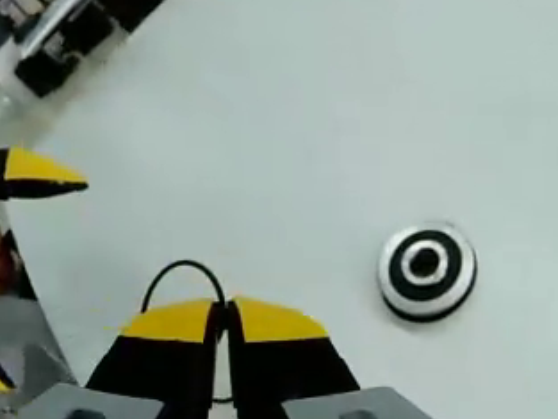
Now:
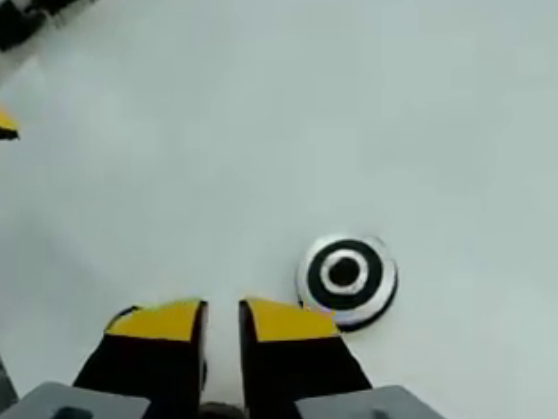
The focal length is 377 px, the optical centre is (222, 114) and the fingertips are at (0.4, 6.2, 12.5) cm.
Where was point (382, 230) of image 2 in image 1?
[456, 217]
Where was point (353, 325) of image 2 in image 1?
[436, 314]
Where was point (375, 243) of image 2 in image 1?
[451, 230]
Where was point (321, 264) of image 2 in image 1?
[401, 258]
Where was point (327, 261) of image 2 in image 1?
[406, 254]
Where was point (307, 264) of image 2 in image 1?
[387, 260]
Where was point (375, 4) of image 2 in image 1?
out of view
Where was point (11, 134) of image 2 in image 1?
[81, 186]
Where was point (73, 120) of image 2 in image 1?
[129, 156]
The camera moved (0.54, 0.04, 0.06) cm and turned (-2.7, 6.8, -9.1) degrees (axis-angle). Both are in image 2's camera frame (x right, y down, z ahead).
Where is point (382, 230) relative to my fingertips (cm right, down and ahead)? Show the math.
Same point in image 1: (456, 217)
Lens distortion: too large to triangulate
Depth by eye: about 15.9 cm
Right of the camera: about 7.5 cm
Down from the camera: about 5.4 cm
From the fingertips = (right, down, depth) - fingertips = (7.5, 5.4, 15.9) - (0.4, 6.2, 12.5) = (7.1, -0.8, 3.4) cm
Between the fingers? no
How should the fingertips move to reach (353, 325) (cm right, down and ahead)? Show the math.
Same point in image 1: (436, 314)
Lens distortion: too large to triangulate
Depth by eye: about 12.5 cm
Right of the camera: about 5.2 cm
Down from the camera: about 8.3 cm
From the fingertips = (right, down, depth) - fingertips = (5.2, 8.3, 12.5) - (0.4, 6.2, 12.5) = (4.8, 2.1, 0.0) cm
Between the fingers? no
